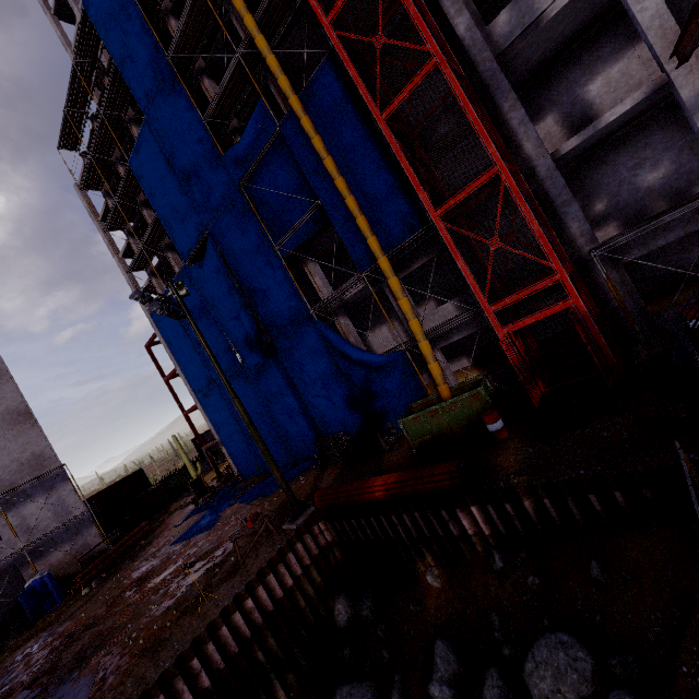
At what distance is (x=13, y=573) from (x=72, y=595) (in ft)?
54.7

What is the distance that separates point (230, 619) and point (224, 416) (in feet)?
59.2

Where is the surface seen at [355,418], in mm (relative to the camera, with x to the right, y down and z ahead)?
(339, 3916, 19734)

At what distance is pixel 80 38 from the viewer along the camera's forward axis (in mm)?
23297

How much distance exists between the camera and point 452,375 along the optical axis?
58.3ft

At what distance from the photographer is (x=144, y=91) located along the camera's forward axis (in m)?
21.0

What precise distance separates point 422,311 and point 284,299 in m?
8.48

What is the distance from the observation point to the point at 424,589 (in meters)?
11.4

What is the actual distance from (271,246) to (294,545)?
47.7ft

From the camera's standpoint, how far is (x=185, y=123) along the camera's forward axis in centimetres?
1992

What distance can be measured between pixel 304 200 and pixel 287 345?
26.7 feet

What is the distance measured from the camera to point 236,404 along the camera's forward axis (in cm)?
1480

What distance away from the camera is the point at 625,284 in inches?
499

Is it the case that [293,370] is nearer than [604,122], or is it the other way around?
[604,122]

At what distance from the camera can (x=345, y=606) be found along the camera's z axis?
1284 centimetres

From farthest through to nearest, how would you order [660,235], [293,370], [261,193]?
[293,370] → [261,193] → [660,235]

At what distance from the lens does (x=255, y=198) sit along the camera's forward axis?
63.3ft

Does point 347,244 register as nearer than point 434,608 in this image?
No

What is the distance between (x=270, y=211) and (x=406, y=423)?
1336cm

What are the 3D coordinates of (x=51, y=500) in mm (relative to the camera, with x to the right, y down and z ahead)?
(-22713, 11544, 26672)

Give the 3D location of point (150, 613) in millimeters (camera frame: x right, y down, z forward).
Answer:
(-7855, 10395, 13773)

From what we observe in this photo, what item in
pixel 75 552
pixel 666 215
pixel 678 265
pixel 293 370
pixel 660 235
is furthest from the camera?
pixel 75 552

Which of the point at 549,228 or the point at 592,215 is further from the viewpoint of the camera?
the point at 592,215
